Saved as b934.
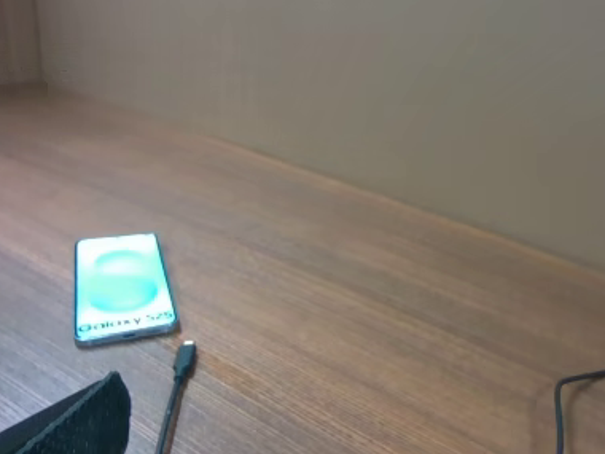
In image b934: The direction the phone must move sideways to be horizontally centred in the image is right.
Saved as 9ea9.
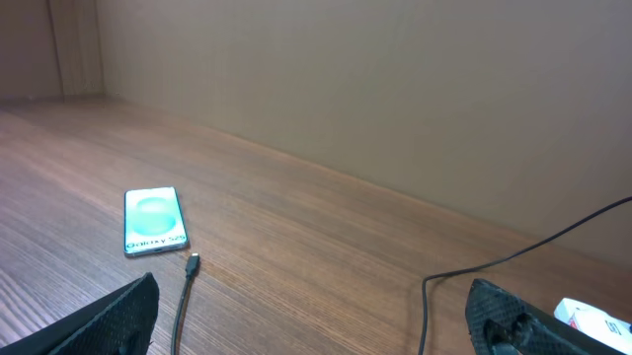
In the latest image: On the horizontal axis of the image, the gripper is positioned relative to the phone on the right.
